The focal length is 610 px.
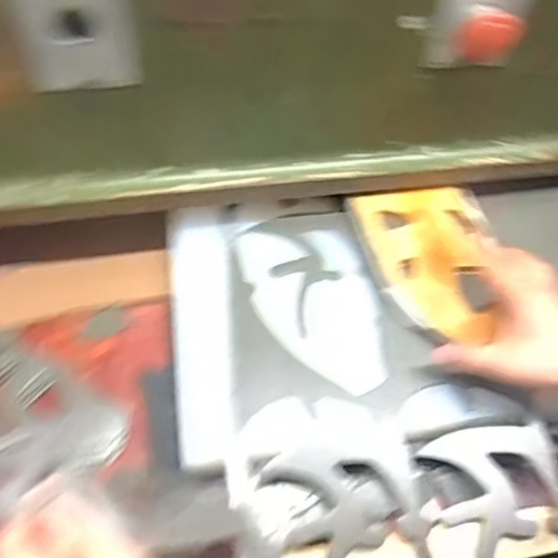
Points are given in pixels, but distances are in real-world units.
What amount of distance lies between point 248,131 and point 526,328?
264 mm

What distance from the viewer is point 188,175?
0.504 meters

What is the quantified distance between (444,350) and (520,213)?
17.9 centimetres

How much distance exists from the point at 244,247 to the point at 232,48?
0.612ft

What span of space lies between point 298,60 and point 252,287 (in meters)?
0.189

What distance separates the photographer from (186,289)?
0.541m

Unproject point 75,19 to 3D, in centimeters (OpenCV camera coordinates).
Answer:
(-12.8, -16.4, 38.2)

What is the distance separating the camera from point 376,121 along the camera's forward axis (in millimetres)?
505

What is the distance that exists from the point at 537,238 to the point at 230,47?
328mm

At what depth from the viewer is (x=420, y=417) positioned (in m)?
0.480

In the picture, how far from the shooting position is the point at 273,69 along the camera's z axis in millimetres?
440

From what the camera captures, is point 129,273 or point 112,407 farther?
point 129,273

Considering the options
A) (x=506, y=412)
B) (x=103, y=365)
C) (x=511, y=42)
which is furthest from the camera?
(x=103, y=365)

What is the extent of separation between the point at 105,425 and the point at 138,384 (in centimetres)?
4.2

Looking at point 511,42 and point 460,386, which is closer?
point 511,42

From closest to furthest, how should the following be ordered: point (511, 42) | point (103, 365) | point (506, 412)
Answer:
point (511, 42)
point (506, 412)
point (103, 365)

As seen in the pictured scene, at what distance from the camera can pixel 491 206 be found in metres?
0.554

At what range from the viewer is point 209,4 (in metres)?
0.388

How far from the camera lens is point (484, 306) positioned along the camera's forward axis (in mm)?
497

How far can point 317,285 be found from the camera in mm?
530

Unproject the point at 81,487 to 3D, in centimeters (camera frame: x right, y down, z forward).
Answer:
(-11.3, 11.8, 36.2)

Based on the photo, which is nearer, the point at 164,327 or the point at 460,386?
the point at 460,386

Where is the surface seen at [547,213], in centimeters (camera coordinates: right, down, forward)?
(25.8, -6.4, 56.9)
